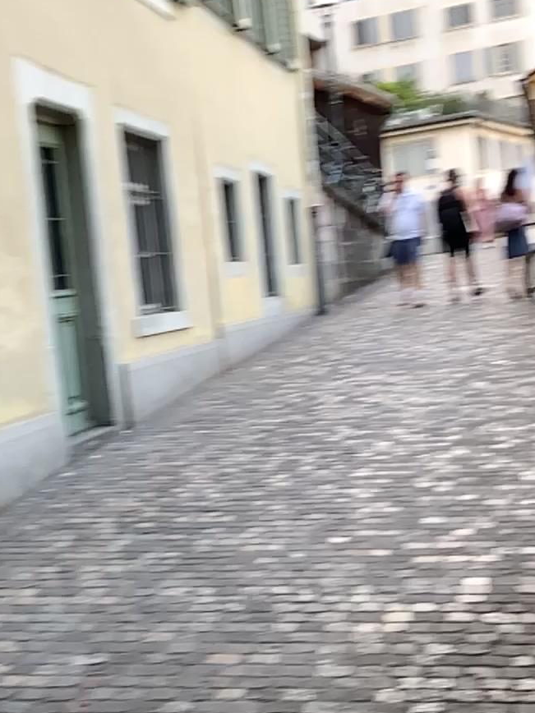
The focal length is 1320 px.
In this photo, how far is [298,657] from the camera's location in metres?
4.17

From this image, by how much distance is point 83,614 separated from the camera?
474cm

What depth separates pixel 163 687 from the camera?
3.97m

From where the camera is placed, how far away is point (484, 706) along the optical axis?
3.68 metres

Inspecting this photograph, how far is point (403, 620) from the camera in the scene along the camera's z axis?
4452mm

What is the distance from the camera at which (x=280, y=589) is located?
491 cm
